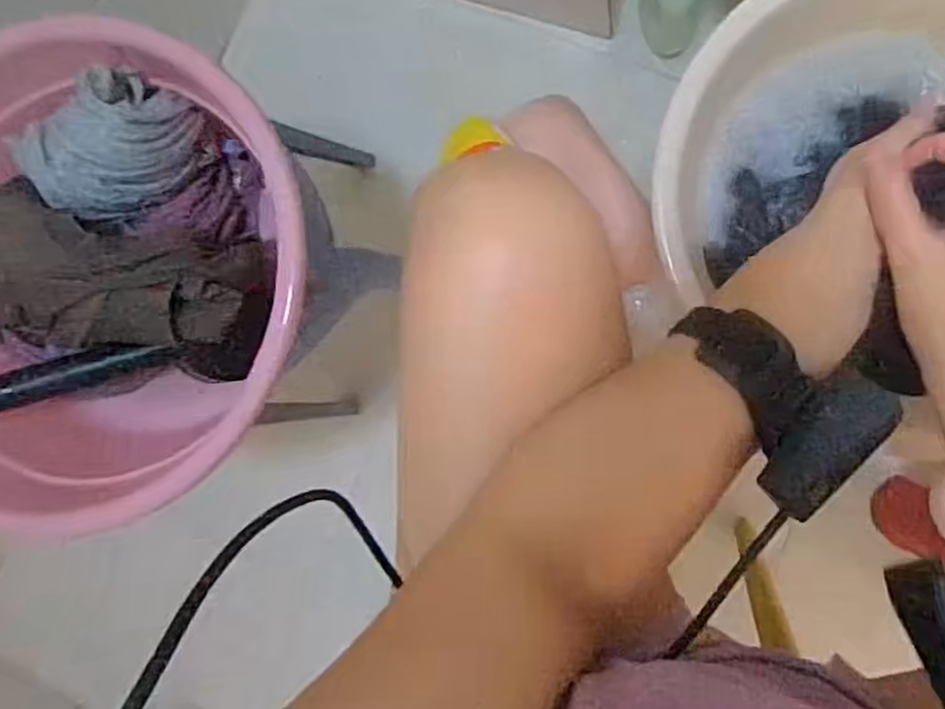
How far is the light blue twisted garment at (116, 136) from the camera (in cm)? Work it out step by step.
Opposite edges: (50, 208), (172, 92)
True size ≈ 12.2 cm
Apparent size = sqrt((172 - 50)^2 + (208 - 92)^2) = 168 px
Focal length ≈ 710 px
Depth = focal length * true size / apparent size = 710 * 12.2 / 168 = 51.6 cm
